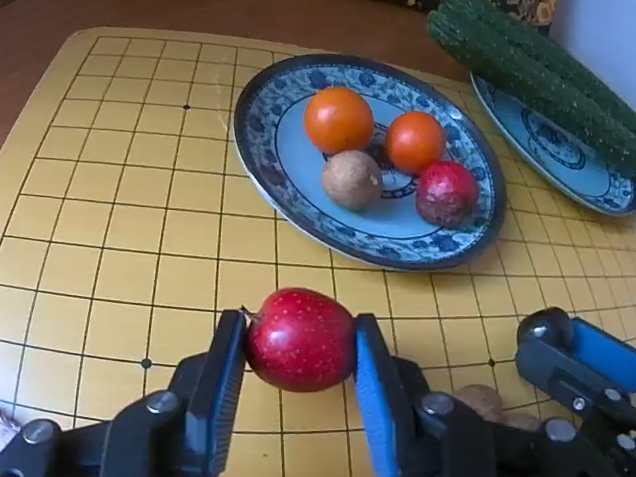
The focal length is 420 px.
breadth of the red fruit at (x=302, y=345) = 2.9 cm
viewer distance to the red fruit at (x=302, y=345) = 10.5 cm
